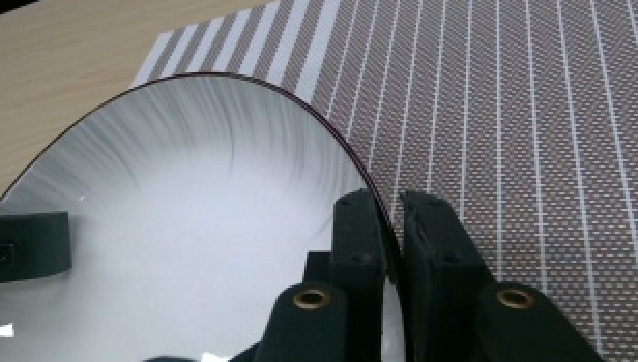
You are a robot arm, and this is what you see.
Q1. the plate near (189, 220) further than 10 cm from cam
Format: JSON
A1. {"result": true}

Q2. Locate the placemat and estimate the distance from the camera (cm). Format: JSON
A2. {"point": [554, 106], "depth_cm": 16}

